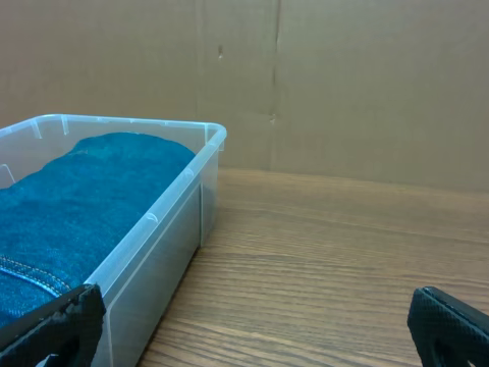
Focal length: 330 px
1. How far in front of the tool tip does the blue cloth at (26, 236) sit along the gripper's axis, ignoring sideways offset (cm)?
Something like 12.2 cm.
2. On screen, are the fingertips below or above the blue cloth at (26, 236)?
In the camera image, the fingertips are below the blue cloth at (26, 236).
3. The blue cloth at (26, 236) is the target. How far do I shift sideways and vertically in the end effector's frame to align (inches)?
Move the gripper 6.4 in to the left and 2.3 in down.
